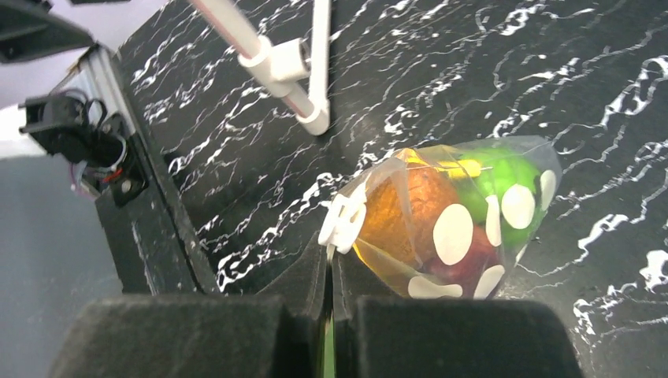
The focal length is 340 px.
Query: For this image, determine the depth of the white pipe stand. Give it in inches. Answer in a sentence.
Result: It's 13.1in away.
